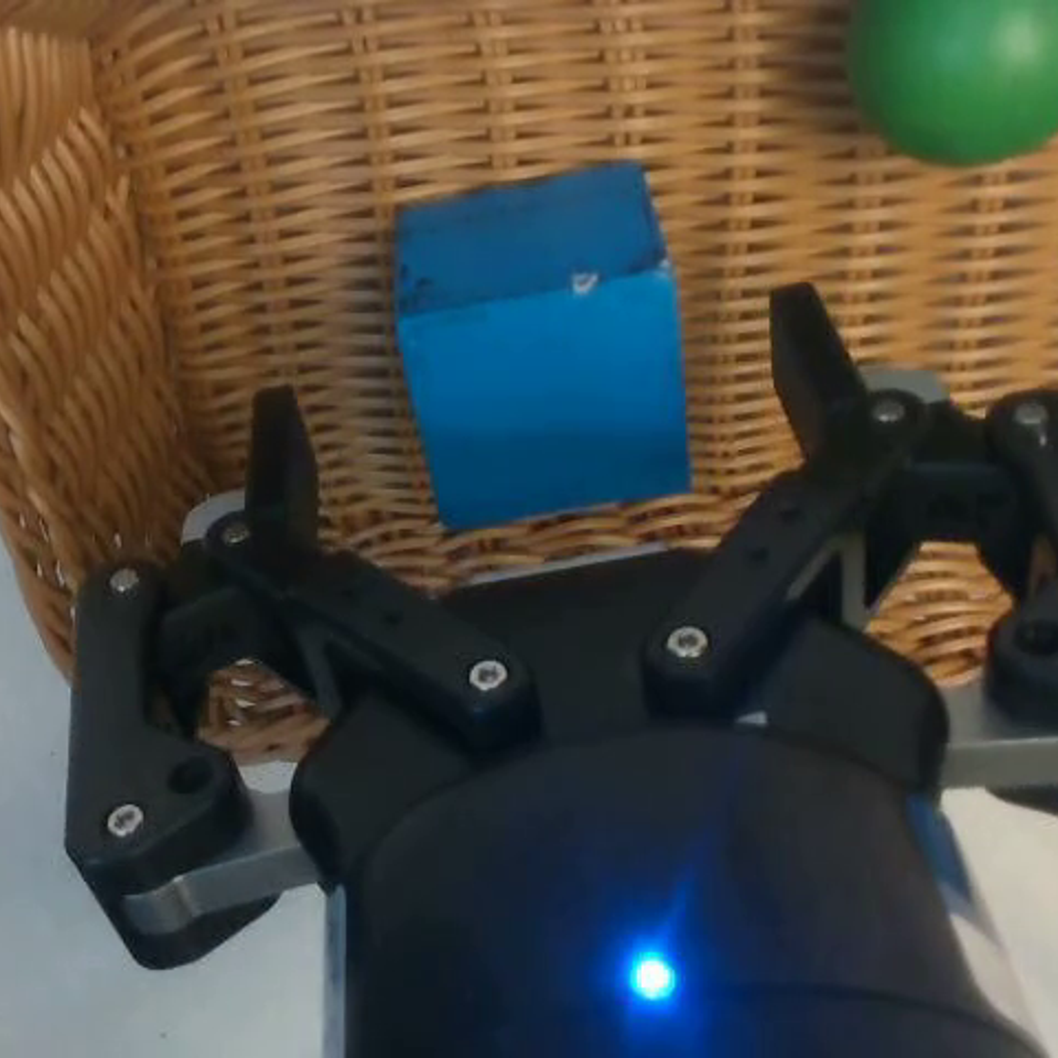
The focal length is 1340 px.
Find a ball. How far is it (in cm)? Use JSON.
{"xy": [964, 67], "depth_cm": 22.3}
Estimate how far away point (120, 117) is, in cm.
27.0
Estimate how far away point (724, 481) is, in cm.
32.4
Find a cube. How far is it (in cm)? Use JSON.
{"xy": [543, 340], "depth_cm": 22.7}
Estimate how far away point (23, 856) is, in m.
0.440
